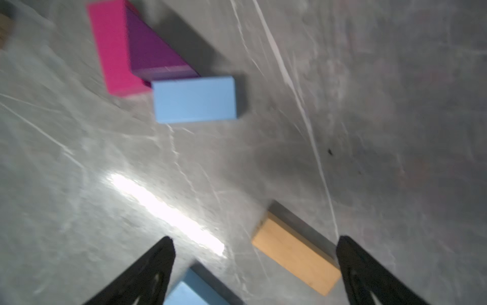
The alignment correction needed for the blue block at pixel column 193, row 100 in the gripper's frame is 4.1 centimetres to the left and 6.2 centimetres up.
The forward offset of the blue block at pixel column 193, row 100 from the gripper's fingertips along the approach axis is 6.8 centimetres.
